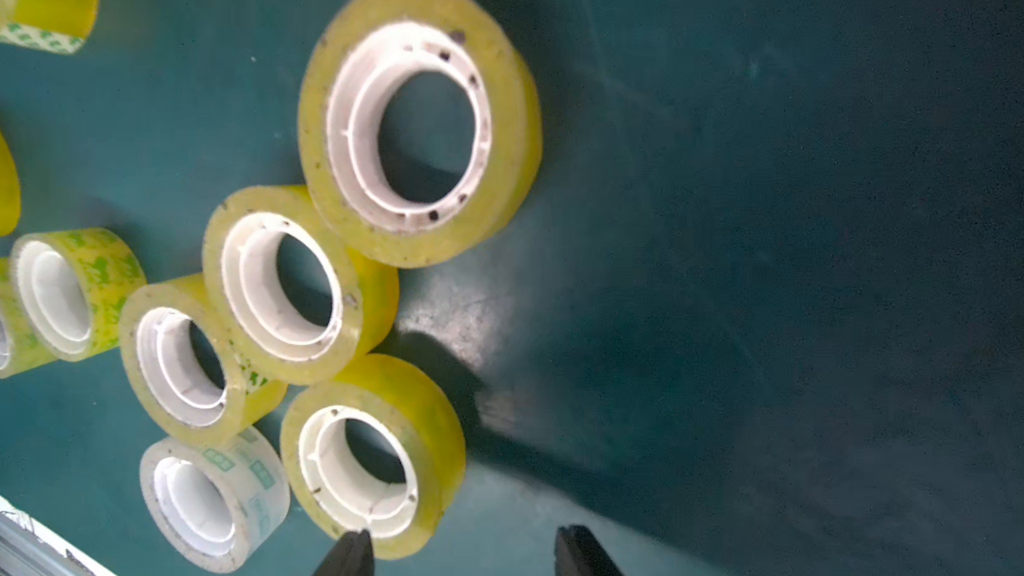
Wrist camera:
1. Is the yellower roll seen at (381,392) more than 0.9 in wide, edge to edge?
yes
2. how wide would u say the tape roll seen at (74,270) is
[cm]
4.1 cm
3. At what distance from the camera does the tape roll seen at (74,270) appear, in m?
It's roughly 0.128 m from the lens.
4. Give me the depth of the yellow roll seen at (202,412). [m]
0.128 m, roughly.
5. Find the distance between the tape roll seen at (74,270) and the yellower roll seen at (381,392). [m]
They're about 0.107 m apart.
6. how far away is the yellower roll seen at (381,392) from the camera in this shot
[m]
I'd say 0.102 m.
